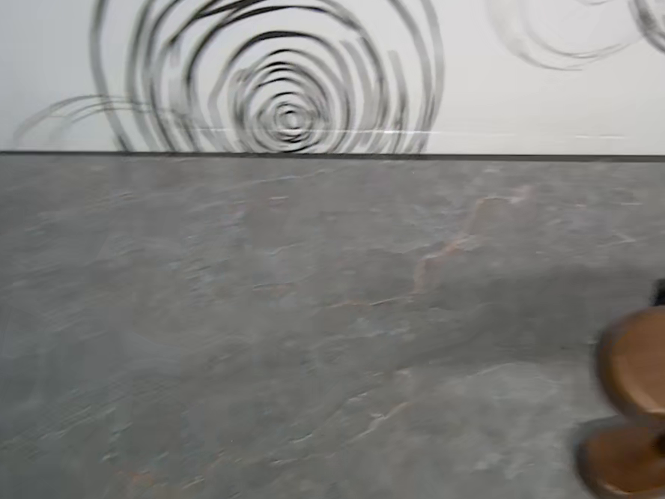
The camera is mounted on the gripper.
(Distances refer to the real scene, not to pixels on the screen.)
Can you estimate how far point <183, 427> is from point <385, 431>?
12.9 cm

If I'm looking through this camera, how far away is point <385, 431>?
32.4 cm

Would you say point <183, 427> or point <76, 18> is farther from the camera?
Point <76, 18>

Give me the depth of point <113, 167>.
47.8 cm

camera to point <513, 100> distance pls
54.1 cm

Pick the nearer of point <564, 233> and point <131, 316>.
Point <131, 316>

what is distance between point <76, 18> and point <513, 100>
40.7 cm

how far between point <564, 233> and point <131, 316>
38.4 cm

